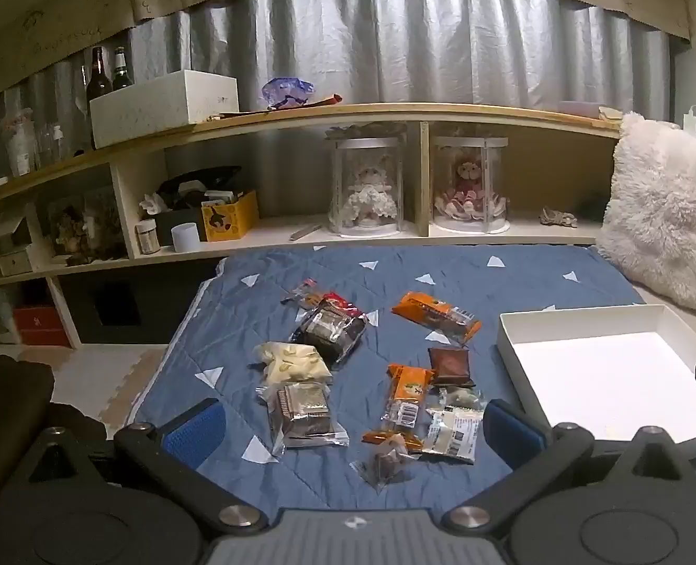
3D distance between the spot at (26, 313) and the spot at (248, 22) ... 116.4 centimetres
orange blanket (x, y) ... no orange blanket in view
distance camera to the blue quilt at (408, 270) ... 72.1 centimetres
